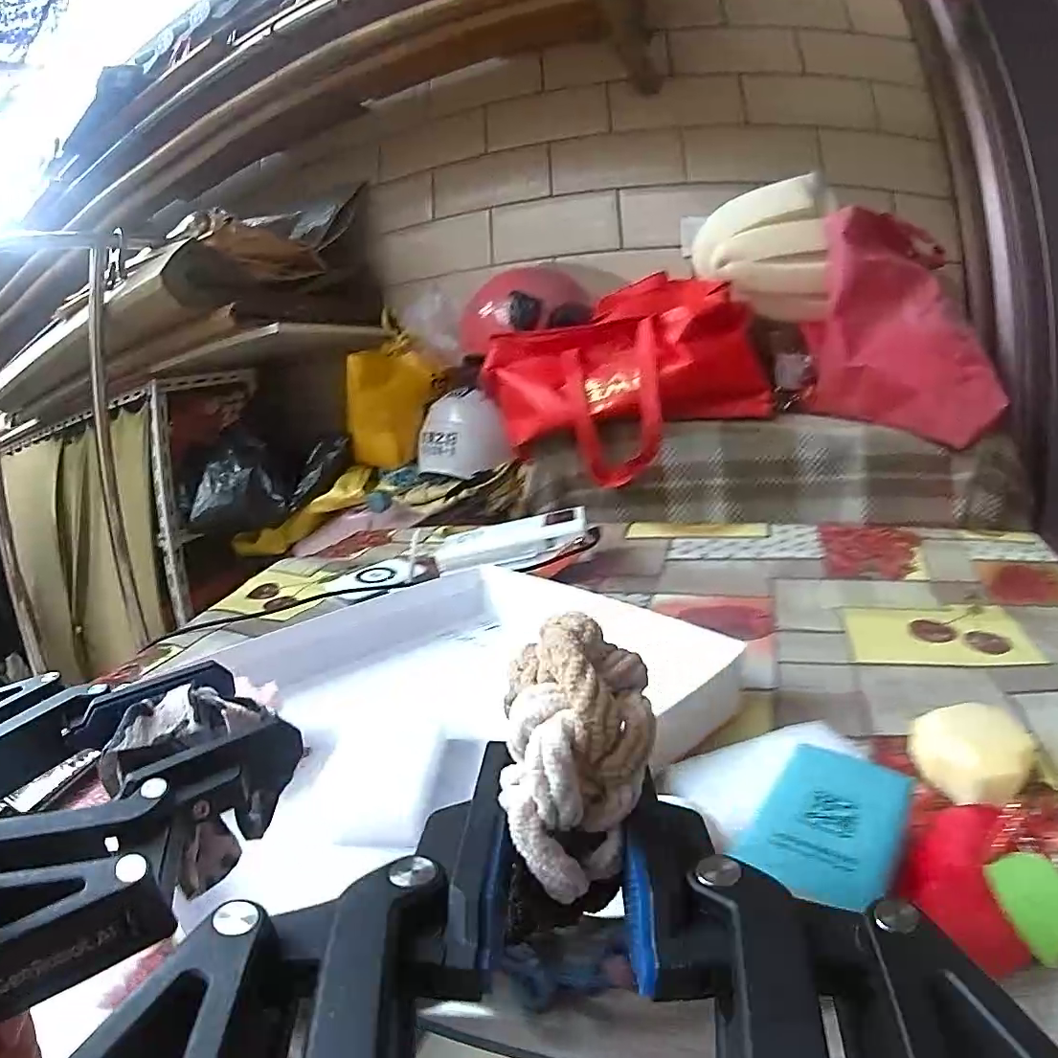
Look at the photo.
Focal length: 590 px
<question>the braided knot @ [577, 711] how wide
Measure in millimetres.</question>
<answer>21 millimetres</answer>
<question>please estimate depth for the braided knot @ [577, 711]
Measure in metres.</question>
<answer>0.088 metres</answer>
